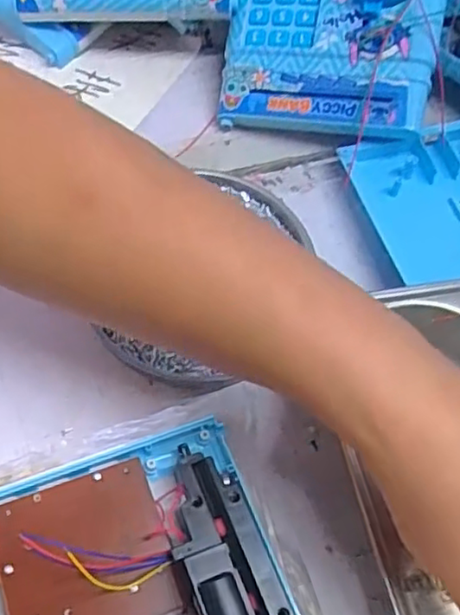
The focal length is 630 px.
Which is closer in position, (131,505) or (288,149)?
(131,505)

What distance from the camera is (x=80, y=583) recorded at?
0.862 feet

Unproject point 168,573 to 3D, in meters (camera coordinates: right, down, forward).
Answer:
(-0.027, 0.116, 0.270)

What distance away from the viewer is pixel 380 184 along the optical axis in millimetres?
416

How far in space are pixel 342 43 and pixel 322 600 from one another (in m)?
0.325

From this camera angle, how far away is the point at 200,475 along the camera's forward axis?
27.8cm

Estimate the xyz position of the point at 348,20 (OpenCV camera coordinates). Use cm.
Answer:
(7.2, -17.8, 41.0)

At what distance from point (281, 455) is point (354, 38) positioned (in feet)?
0.854

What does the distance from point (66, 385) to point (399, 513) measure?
201 mm

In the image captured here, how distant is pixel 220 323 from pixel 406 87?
26.2cm

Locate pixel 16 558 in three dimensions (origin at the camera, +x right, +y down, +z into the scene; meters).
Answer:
(-0.092, 0.108, 0.262)

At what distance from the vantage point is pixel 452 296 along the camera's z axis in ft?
1.165

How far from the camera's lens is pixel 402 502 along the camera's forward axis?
0.695 feet

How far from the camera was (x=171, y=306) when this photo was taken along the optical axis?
217 mm

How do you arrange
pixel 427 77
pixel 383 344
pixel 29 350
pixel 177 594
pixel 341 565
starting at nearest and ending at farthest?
pixel 383 344 < pixel 177 594 < pixel 341 565 < pixel 29 350 < pixel 427 77

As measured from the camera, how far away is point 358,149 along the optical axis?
42.0cm

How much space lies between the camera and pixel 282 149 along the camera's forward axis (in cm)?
43.2

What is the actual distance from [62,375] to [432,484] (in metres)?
0.214

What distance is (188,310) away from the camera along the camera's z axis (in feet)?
0.705

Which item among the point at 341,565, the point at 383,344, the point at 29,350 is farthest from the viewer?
the point at 29,350

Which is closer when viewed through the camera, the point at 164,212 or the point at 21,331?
the point at 164,212

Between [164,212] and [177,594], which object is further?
[177,594]

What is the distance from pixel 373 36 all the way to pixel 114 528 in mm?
326
